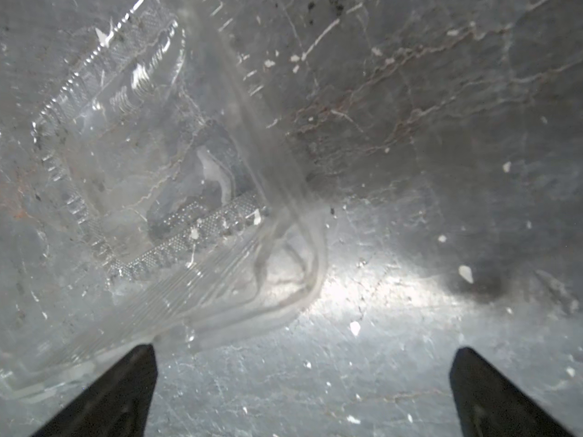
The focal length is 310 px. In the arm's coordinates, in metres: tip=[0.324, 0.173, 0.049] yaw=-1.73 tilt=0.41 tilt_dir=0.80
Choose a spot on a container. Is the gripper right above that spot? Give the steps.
Container: pixel (96, 181)
Spot straight below the gripper: (341, 291)
Error right in the image ≈ -0.134 m
Error up in the image ≈ 0.035 m
Image right, in the arm's axes = (cos(yaw), sin(yaw)) = (cos(-1.73), sin(-1.73)) = (-0.159, -0.987)
Image up, in the arm's axes = (-sin(yaw), cos(yaw)) = (0.987, -0.159)
Move = error right × image right + error up × image up = -0.134 × (-0.159, -0.987) + 0.035 × (0.987, -0.159) = (0.056, 0.127) m
Target = tip + move = (0.324, 0.173) + (0.056, 0.127) = (0.380, 0.300) m
Length of the move = √(0.056² + 0.127²) = 0.139 m
Lined up (within 0.02 m)? 0.139 ≥ 0.02, so no
